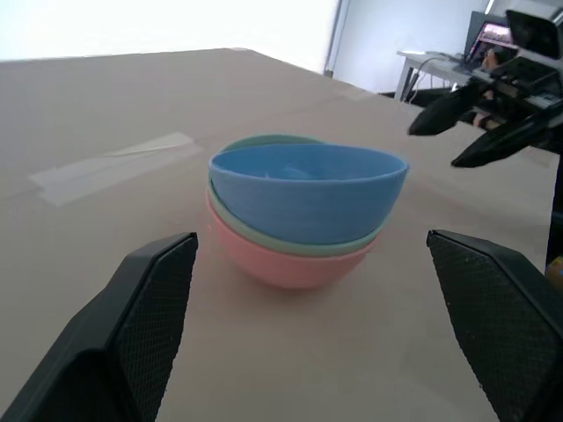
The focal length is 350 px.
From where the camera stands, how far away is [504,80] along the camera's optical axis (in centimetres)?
29.1

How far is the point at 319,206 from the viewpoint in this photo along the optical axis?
0.184 m

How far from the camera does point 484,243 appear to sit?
8.1 cm

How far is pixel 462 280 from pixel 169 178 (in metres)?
0.320

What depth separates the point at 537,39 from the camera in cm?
26.8

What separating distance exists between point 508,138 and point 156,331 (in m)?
0.306

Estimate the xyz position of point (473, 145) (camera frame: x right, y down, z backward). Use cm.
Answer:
(16.6, -5.8, -29.7)

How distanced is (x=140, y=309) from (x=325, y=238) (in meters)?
0.143

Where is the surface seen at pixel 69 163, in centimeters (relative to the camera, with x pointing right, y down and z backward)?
(-21.6, -4.9, -35.3)

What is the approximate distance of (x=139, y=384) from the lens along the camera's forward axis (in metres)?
0.064

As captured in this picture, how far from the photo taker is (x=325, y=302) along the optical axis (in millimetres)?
248

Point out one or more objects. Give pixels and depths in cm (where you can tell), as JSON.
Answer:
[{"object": "salmon-pink bowl", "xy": [281, 263], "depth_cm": 20.7}, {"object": "plain sky-blue bowl", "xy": [308, 189]}, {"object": "mint-green bowl", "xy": [290, 246], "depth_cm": 20.0}]

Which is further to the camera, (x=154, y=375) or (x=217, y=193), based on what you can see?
(x=217, y=193)

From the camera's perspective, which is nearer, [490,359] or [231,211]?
[490,359]

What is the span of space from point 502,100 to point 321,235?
22.5 centimetres

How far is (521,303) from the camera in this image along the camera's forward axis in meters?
0.064

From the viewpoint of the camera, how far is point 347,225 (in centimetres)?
19.7

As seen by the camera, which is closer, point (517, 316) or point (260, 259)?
point (517, 316)
